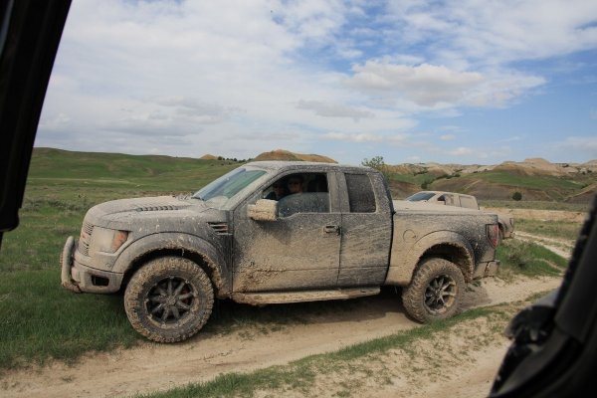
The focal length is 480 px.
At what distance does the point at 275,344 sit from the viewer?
21.5 feet

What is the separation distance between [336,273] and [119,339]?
9.70 feet

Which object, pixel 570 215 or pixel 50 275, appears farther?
pixel 570 215

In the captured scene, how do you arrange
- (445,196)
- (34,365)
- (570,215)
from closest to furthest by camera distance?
(34,365) → (445,196) → (570,215)

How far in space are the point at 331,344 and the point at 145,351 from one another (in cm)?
244

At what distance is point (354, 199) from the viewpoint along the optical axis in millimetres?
6984

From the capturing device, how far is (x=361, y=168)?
23.9ft

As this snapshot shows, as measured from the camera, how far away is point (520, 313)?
137cm

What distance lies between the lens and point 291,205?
6.61 m

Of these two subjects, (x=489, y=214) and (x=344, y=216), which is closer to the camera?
(x=344, y=216)

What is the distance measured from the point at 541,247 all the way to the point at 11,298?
14.0 meters

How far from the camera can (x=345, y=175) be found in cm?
710

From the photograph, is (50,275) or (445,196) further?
(445,196)

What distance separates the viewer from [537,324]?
1290mm

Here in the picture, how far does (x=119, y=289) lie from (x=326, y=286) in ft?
8.99

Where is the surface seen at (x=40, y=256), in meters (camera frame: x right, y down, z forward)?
(-5.44, 1.21, 10.12)

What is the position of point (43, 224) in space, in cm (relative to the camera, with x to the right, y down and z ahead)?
(-824, 82, 1551)

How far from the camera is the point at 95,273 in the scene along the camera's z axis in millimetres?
5762

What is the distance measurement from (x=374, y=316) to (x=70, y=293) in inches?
188

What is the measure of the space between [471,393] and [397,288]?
3.44m

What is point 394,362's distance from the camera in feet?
18.4

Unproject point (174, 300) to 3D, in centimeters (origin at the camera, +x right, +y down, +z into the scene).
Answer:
(-155, 128, 602)

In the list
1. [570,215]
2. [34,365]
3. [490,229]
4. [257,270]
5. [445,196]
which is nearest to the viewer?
[34,365]
